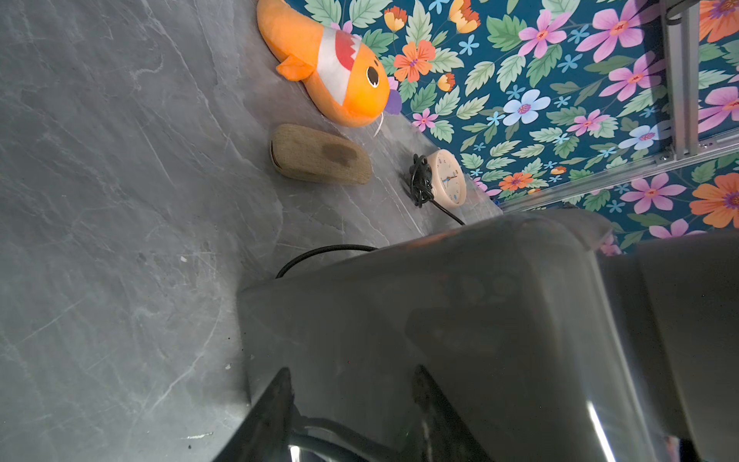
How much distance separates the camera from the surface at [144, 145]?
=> 24.1 cm
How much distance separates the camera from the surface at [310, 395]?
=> 15.6 cm
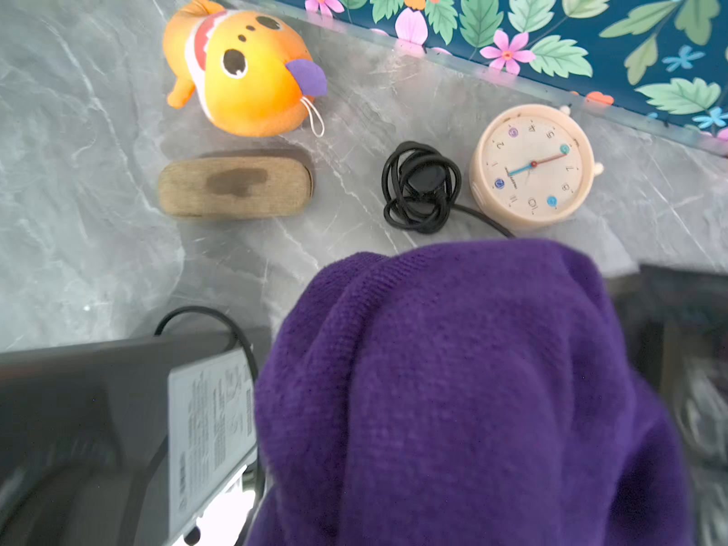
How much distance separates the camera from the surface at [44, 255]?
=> 37.2 cm
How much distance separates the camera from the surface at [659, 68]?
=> 30.6 cm
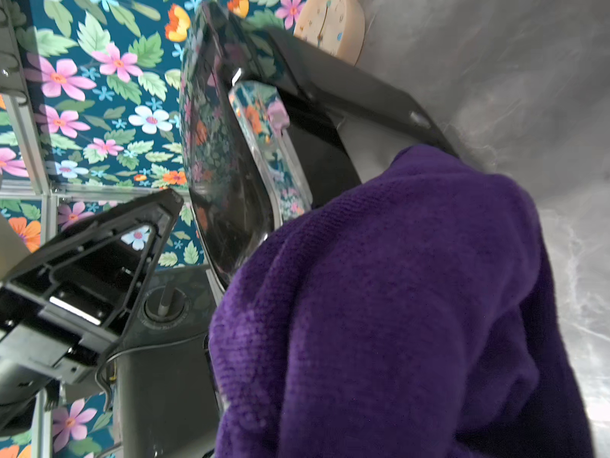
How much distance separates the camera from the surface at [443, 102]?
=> 27.4 cm
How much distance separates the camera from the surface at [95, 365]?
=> 14.7 cm
